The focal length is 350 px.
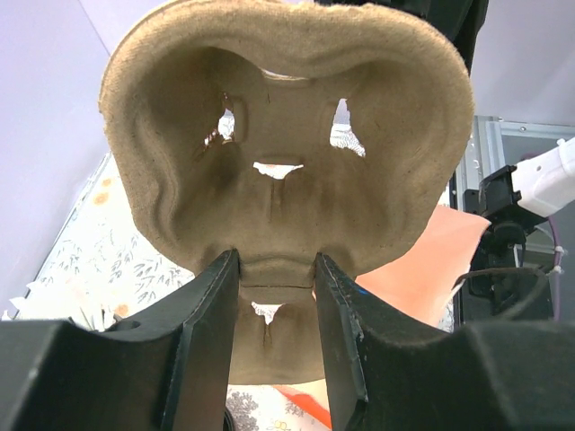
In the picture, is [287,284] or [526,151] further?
[526,151]

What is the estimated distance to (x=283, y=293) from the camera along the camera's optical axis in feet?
0.511

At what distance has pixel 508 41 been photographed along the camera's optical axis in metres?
0.588

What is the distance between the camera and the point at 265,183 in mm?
152

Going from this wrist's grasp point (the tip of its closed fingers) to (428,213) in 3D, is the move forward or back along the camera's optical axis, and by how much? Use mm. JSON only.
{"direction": "back", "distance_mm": 27}

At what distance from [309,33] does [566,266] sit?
654mm

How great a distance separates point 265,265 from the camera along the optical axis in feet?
0.477

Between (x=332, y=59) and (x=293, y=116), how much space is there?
0.155 ft

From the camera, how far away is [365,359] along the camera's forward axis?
0.063 meters

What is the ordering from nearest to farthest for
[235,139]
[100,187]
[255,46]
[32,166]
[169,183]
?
[255,46] → [169,183] → [235,139] → [32,166] → [100,187]

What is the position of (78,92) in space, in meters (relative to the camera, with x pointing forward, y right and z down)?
(0.704, -0.408, -0.254)

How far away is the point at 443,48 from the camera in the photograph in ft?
0.282

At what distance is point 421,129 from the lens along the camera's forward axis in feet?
0.347

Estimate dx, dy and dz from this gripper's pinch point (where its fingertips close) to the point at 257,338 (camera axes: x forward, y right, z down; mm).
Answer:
(32, -10, 43)

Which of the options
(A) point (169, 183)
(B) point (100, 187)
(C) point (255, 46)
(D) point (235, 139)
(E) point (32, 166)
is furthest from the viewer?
(B) point (100, 187)

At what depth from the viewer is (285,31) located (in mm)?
83

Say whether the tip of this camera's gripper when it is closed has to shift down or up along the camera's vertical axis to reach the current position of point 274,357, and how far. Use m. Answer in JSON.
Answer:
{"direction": "down", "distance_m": 0.055}

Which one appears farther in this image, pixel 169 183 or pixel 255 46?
pixel 169 183

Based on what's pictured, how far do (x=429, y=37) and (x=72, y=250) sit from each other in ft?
2.375

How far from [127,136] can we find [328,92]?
6.9cm

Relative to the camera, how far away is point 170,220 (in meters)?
0.126

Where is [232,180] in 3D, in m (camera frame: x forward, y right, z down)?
(0.150, -0.020, -0.016)

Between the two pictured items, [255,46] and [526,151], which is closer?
[255,46]

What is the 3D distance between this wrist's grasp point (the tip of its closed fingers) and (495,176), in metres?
0.473

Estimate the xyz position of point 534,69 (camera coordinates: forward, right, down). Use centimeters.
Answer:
(62.2, 45.3, -26.6)

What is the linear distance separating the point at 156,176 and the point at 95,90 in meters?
0.773

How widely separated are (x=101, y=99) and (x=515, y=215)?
0.521m
